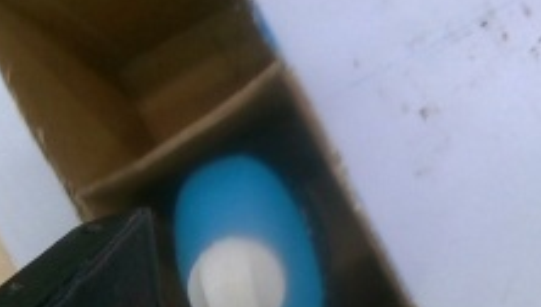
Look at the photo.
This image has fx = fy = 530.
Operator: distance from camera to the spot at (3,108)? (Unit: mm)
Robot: 414 mm.
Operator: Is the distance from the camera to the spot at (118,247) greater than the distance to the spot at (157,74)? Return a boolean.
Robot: False
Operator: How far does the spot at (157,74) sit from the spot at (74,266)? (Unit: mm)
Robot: 341 mm.
